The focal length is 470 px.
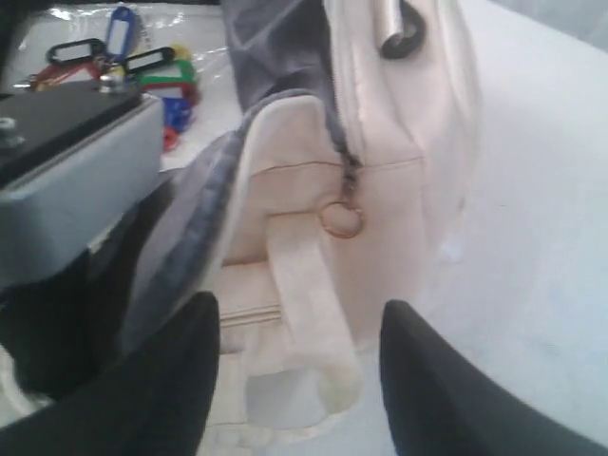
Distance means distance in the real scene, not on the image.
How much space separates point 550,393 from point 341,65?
31.4cm

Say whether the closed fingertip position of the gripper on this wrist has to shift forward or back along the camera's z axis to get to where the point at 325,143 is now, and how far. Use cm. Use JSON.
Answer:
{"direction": "forward", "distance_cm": 14.6}

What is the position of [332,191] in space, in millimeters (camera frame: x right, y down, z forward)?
(17, -12, 292)

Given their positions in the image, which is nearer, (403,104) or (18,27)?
(403,104)

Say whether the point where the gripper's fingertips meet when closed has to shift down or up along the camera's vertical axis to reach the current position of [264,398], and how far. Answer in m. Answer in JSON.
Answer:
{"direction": "down", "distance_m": 0.115}

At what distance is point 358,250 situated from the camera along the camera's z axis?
303mm

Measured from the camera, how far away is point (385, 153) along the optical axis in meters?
0.26

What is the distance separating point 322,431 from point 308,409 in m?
0.02

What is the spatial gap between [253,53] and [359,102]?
104 mm

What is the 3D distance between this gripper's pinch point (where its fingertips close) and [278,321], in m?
0.22

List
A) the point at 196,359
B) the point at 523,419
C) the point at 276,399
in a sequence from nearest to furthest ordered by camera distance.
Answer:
the point at 523,419, the point at 196,359, the point at 276,399

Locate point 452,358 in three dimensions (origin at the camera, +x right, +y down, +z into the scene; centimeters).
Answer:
(2.8, 2.8, 9.1)

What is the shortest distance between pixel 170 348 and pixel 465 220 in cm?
39.3

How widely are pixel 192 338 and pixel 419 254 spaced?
215 mm

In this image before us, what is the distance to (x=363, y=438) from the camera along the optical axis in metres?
0.36

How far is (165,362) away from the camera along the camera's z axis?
3.23 inches

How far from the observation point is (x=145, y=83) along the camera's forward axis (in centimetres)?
39.9

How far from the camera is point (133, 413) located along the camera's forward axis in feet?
0.22

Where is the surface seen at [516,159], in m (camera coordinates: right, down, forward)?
(0.209, -0.052, 0.466)

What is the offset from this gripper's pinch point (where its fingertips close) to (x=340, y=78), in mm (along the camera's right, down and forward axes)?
(20, -102, 126)

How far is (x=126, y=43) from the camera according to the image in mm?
405

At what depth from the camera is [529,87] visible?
501mm

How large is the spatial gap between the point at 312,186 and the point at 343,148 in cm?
4.1

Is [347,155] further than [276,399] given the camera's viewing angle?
No

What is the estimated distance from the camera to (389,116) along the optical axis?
0.825 ft

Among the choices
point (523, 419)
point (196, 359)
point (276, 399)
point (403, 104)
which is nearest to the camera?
point (523, 419)
